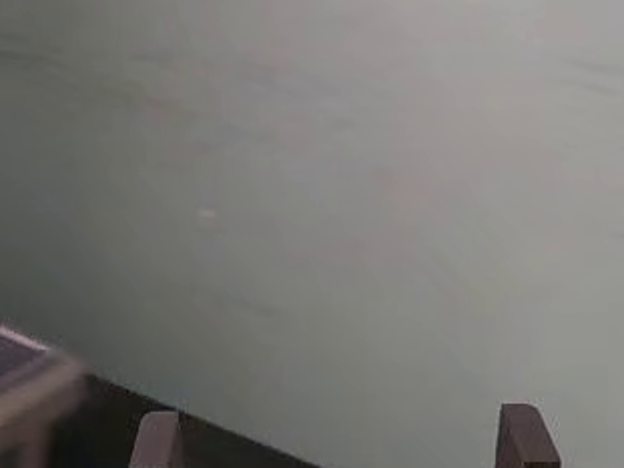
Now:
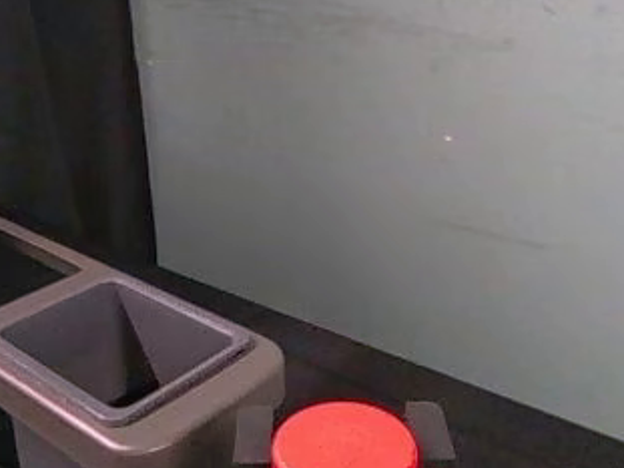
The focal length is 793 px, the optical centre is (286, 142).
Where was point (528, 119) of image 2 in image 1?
[274, 201]
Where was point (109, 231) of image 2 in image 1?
out of view
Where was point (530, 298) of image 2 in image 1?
[261, 356]
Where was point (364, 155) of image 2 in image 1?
[128, 219]
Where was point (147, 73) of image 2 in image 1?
out of view
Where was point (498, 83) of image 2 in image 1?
[253, 168]
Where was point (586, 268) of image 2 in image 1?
[309, 332]
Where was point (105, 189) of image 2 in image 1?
out of view
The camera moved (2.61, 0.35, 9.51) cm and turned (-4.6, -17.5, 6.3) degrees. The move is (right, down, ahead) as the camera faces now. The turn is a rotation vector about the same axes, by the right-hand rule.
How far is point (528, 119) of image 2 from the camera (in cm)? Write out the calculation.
Match in image 1: (274, 201)
Lens distortion: small
With the camera's turn undone = (274, 201) rotated by (4.6, 17.5, -6.3) degrees = (526, 125)
Shift in y = 125 - 119 = 6 px, too small to triangulate
Depth: about 72.2 cm
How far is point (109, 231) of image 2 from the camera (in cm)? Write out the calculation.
Match in image 1: out of view, so can't triangulate
Depth: about 103.7 cm
